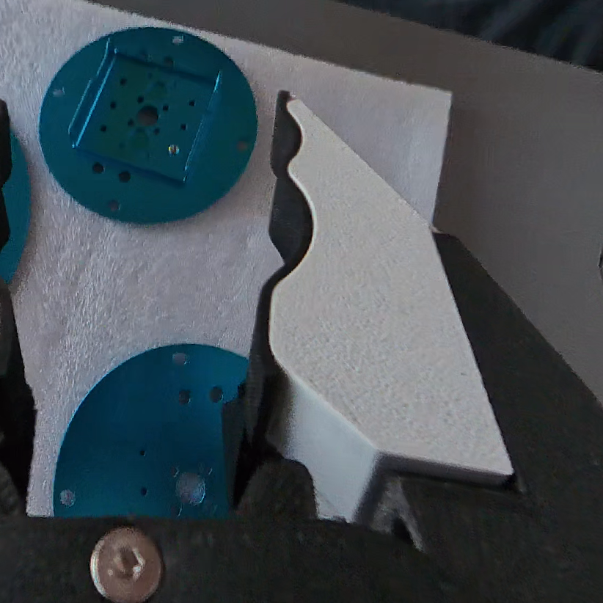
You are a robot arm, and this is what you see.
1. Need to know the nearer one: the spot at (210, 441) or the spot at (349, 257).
The spot at (349, 257) is nearer the lens.
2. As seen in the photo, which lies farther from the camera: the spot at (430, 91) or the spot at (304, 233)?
The spot at (430, 91) is further.
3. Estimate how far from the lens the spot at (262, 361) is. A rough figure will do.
8 cm.
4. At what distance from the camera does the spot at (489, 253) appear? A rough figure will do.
It's 23 cm away.
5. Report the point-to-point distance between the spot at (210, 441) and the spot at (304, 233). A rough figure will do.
Around 11 cm, point to point.
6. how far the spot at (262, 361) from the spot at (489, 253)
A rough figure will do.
It's about 16 cm.
